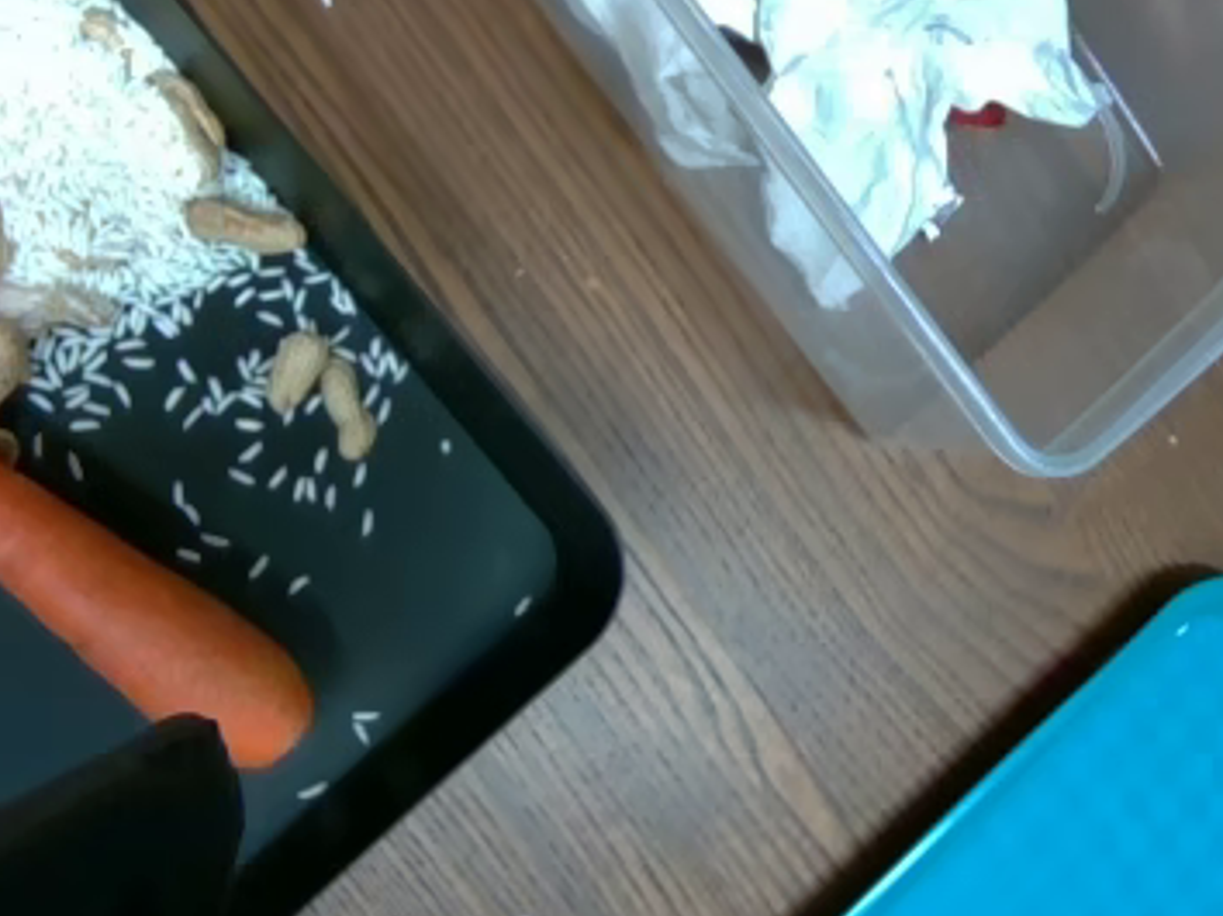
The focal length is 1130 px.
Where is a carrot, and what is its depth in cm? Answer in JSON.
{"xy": [153, 634], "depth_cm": 26.3}
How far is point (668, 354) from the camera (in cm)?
34.6
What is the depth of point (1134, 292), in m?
0.350
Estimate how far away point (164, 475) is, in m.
0.291
